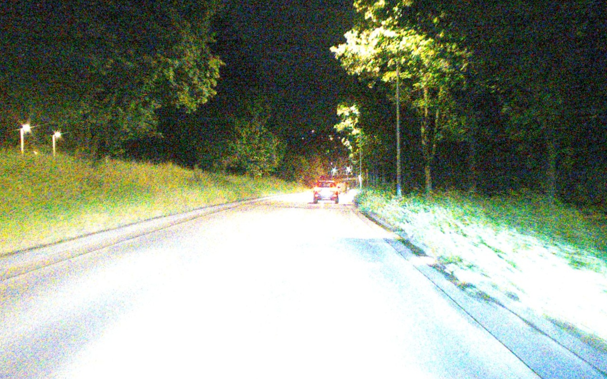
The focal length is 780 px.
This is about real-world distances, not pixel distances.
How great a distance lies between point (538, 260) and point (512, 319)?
70 cm

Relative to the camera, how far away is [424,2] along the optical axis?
72.3ft

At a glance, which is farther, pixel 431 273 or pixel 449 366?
pixel 431 273

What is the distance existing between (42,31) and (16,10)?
141 centimetres

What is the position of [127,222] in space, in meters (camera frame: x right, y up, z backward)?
(-4.91, -0.87, -22.03)

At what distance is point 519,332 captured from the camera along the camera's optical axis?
312 inches

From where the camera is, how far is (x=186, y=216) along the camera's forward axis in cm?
3031

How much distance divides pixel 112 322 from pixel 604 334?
4.90 metres

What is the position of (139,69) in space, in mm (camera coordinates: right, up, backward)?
(-5378, 3732, -25737)

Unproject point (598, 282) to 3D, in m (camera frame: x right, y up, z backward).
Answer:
(2.64, -0.79, -6.91)

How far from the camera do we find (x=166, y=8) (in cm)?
2673

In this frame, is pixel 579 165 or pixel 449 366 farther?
pixel 579 165

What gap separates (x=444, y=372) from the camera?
20.4ft

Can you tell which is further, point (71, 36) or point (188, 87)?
point (188, 87)

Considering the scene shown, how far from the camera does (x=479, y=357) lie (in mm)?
6797

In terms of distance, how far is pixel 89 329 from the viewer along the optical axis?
7974 millimetres

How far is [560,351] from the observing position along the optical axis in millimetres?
7089

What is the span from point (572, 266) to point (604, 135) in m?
20.8

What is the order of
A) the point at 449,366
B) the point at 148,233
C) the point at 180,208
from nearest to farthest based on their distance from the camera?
the point at 449,366 → the point at 148,233 → the point at 180,208

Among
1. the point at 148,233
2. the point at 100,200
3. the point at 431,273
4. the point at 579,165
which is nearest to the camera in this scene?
the point at 431,273

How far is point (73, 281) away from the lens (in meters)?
11.5

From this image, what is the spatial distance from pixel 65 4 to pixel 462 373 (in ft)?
74.0

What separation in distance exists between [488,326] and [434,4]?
1534 centimetres
